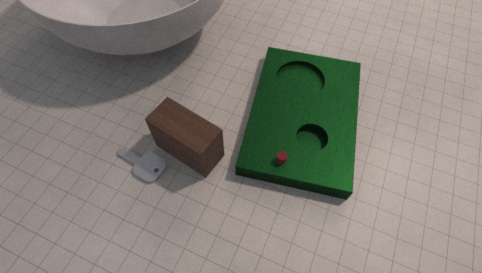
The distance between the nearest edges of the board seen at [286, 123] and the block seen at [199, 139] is 1.3 centimetres.
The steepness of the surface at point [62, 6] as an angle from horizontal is 46°.
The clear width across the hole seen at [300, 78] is 4.4 centimetres.
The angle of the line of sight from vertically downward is 31°.
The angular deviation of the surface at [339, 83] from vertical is 90°.
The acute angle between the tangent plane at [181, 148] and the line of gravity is 0°.
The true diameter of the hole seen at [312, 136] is 2.6 centimetres.
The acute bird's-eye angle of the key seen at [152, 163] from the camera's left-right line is 30°.
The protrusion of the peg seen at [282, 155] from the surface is 0.8 centimetres.
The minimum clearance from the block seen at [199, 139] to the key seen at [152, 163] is 0.7 centimetres.
